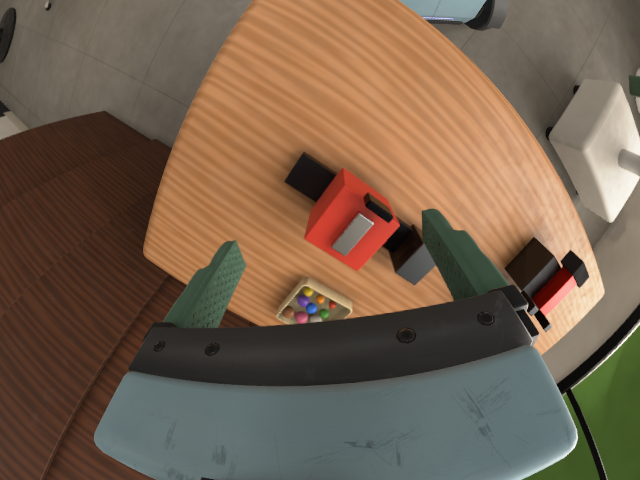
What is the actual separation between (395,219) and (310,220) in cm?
11.9

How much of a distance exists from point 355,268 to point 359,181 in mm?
127

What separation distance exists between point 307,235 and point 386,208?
10.7cm

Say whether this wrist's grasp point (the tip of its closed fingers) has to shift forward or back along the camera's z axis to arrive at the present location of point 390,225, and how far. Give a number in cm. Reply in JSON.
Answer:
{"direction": "forward", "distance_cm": 17.2}

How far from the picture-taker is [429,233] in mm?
128

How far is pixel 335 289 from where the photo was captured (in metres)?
0.527

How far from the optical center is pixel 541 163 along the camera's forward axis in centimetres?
36.1

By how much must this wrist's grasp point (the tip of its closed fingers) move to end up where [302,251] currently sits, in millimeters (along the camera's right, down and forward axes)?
(-37, 22, 335)

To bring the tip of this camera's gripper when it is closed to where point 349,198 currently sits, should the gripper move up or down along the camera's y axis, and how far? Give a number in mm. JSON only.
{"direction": "up", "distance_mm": 50}

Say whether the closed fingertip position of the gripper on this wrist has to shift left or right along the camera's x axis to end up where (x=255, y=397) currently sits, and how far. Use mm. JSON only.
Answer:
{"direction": "left", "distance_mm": 19}

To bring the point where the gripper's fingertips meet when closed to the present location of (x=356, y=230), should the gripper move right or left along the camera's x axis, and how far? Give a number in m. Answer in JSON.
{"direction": "right", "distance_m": 0.040}

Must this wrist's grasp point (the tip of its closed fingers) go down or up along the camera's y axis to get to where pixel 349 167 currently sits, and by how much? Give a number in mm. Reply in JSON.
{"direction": "up", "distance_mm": 115}

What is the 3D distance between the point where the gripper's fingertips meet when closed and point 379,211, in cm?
14.9

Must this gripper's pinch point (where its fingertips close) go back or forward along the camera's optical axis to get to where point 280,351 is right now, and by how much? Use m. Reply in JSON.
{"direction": "back", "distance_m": 0.093}

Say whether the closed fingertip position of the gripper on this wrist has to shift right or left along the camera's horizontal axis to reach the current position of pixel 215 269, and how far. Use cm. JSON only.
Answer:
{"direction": "left", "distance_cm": 5.9}

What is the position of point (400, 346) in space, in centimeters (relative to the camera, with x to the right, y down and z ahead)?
(1.8, 2.4, 5.4)

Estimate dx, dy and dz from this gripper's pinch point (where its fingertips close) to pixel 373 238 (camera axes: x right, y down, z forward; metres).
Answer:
(0.064, -0.002, 0.182)

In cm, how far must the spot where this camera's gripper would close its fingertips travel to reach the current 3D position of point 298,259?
34.9

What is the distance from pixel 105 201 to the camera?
0.639m

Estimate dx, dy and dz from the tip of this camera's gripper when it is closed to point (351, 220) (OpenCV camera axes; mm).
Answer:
(34, -24, 166)
